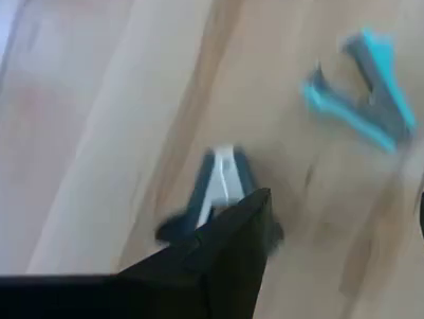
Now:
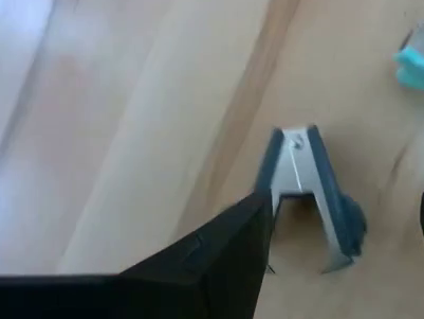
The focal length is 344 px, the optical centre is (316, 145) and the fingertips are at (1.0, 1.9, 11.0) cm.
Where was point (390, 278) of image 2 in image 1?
[308, 265]
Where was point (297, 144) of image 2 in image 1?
[225, 163]
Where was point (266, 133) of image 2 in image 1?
[201, 153]
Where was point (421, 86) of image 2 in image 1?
[324, 113]
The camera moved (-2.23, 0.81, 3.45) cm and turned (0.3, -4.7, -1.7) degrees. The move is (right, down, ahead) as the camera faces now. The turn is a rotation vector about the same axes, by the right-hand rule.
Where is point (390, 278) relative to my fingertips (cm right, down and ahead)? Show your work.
Match in image 1: (308, 265)
Lens distortion: small
Without the rotation = (308, 265) rotated by (-0.3, 4.7, 1.7) degrees = (333, 267)
Parallax in x = 333 - 390 = -57 px
Pixels from centre = 333 - 316 = 17 px
Depth = (focal length · move right - pixels from centre · move ahead) / parallax = (344 · (-2.23) - 17 · 3.45) / (-57) = (-767.12 - 58.65) / (-57) = -825.77 / (-57) = 14.5 cm
Right of the camera = (x - centre x) · depth / focal length = (390 - 316) · 14.5 / 344 = 3.1 cm
Down from the camera = (y - centre y) · depth / focal length = (278 - 145) · 14.5 / 344 = 5.6 cm
Offset = (right, down, depth) - fingertips = (3.1, 5.6, 14.5) - (1.0, 1.9, 11.0) = (2.1, 3.7, 3.5) cm
Is that point where the fingertips would close? no
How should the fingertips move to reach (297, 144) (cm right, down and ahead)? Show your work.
Match in image 1: (225, 163)
Lens distortion: small
Without the rotation = (225, 163) rotated by (-0.3, 4.7, 1.7) degrees = (254, 162)
Parallax in x = 254 - 297 = -43 px
Pixels from centre = 254 - 316 = -62 px
Depth = (focal length · move right - pixels from centre · move ahead) / parallax = (344 · (-2.23) - (-62) · 3.45) / (-43) = (-767.12 - (-213.9)) / (-43) = -553.22 / (-43) = 12.9 cm
Right of the camera = (x - centre x) · depth / focal length = (297 - 316) · 12.9 / 344 = -0.7 cm
Down from the camera = (y - centre y) · depth / focal length = (144 - 145) · 12.9 / 344 = 0.0 cm
Offset = (right, down, depth) - fingertips = (-0.7, 0.0, 12.9) - (1.0, 1.9, 11.0) = (-1.7, -1.9, 1.9) cm
Is that point where the fingertips would close? no
